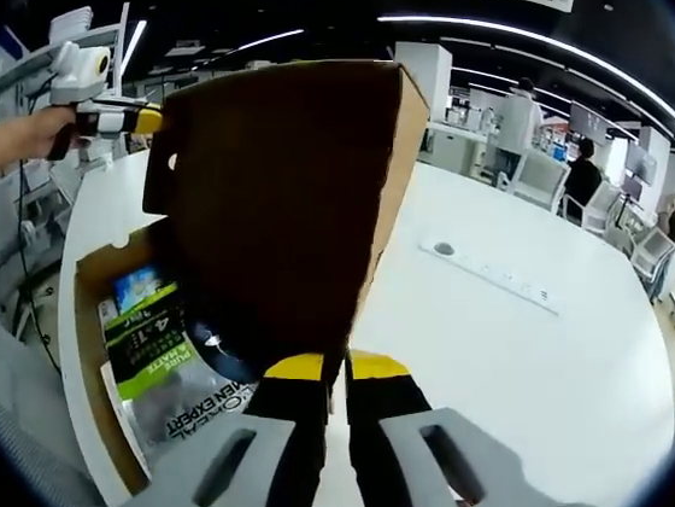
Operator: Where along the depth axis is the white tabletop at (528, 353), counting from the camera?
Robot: Roughly 24 centimeters.
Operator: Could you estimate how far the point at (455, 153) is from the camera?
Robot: Roughly 267 centimeters.
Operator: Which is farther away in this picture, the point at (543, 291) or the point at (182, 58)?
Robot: The point at (182, 58).
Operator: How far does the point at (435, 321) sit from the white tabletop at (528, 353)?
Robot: Roughly 14 centimeters.
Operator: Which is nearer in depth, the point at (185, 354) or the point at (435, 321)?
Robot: The point at (185, 354).
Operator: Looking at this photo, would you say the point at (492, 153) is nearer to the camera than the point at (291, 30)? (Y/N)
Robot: Y.
